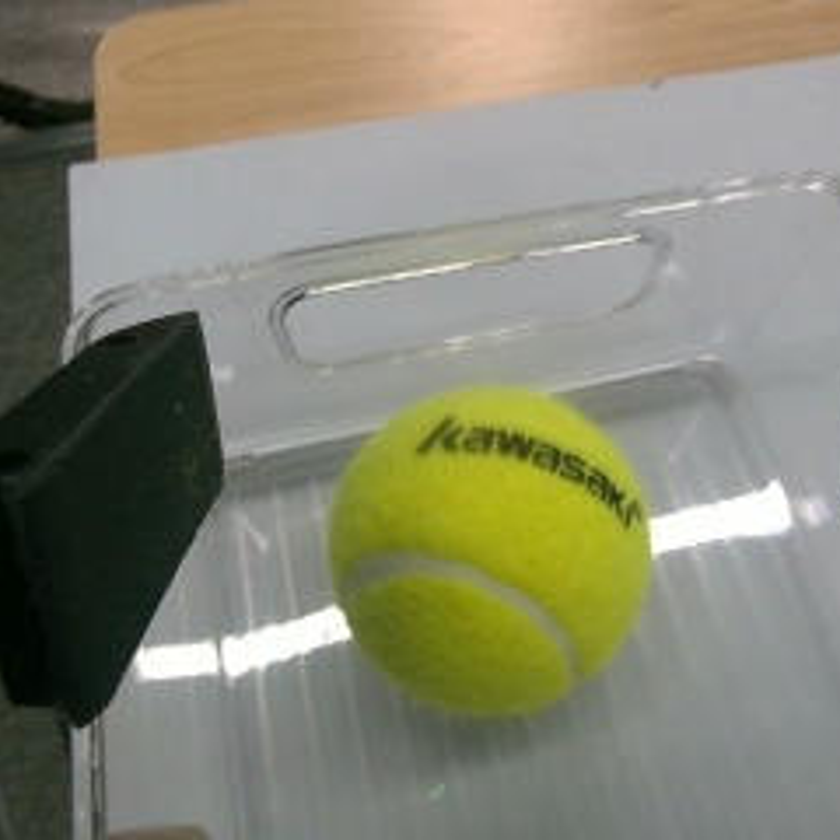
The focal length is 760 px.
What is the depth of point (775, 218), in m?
0.16
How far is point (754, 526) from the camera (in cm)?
19.6
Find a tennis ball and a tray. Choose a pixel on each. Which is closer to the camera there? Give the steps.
Tennis ball: pixel (488, 509), depth: about 13.9 cm
Tray: pixel (680, 306), depth: about 22.4 cm
Comparison: 13.9 < 22.4
Closer: tennis ball
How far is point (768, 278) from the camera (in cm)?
22.9
